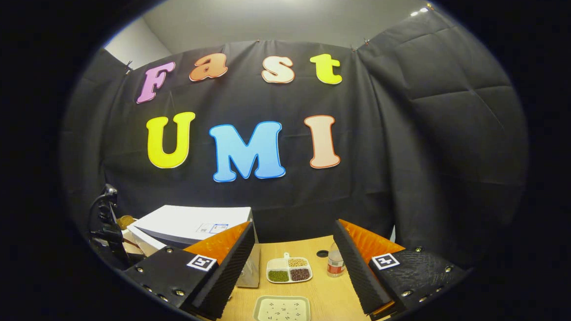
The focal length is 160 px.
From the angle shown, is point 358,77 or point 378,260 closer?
point 378,260

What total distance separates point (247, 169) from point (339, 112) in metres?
0.601

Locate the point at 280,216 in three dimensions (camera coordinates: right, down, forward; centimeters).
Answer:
(-3.0, 32.7, 75.8)

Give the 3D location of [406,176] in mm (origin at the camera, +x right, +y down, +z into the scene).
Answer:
(547, 86, 557)

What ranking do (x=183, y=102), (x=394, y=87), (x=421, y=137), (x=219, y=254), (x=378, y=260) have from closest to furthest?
1. (x=378, y=260)
2. (x=219, y=254)
3. (x=421, y=137)
4. (x=394, y=87)
5. (x=183, y=102)

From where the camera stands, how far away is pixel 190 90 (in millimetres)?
653

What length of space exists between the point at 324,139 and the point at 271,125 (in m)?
0.286

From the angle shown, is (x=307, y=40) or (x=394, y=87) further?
(x=307, y=40)

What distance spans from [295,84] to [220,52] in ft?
1.821

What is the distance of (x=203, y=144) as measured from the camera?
69.3 cm

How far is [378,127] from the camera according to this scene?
72.8cm

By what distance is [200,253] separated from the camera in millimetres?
79

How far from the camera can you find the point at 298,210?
2.539 ft

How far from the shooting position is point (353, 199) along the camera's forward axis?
82.0cm

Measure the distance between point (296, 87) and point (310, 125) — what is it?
257 mm

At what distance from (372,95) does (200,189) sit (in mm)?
1095

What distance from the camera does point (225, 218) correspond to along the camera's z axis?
472mm

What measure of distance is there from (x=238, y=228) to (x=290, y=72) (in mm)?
907

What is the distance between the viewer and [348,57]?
31.47 inches

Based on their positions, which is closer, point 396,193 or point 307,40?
point 396,193

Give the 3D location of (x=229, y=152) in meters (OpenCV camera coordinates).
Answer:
(-0.273, -0.043, 0.724)

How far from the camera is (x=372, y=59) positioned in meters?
0.649

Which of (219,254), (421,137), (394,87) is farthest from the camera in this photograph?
(394,87)
